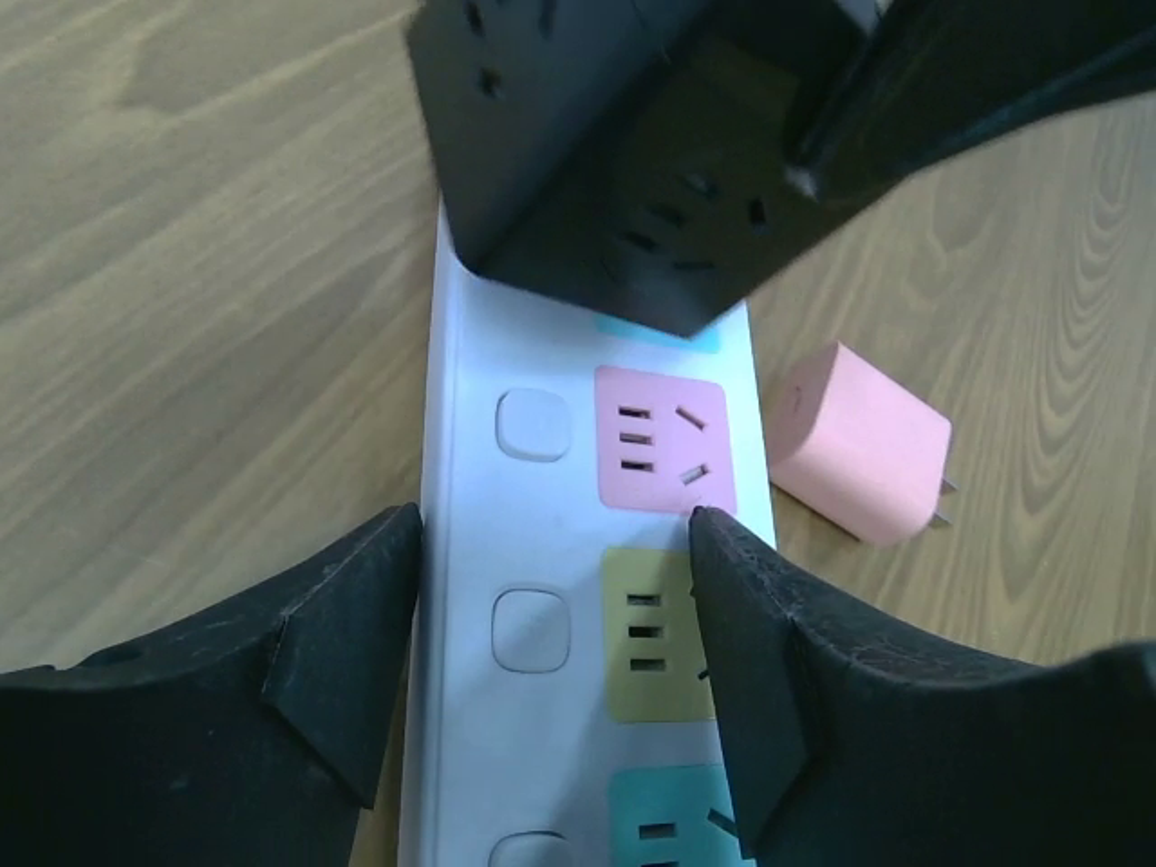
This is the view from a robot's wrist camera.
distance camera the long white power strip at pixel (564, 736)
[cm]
12.8 cm
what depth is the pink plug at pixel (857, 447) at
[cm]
18.4 cm
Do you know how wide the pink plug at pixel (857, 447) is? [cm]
5.0 cm
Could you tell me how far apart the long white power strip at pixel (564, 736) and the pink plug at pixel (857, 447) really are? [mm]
107 mm
